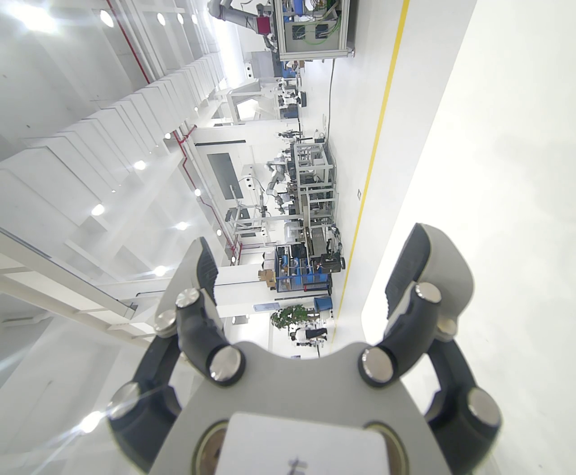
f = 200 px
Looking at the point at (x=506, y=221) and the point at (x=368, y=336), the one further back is the point at (x=368, y=336).
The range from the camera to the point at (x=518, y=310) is 23 cm.
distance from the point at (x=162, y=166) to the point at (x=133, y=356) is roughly 457 cm
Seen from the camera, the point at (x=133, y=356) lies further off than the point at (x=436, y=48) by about 355 cm.
